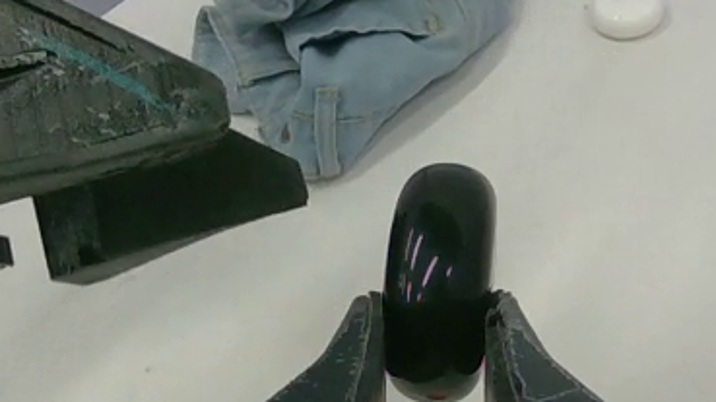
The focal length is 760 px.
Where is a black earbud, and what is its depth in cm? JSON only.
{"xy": [439, 261], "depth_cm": 13.4}
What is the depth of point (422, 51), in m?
0.481
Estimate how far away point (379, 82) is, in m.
0.463
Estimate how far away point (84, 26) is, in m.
0.141
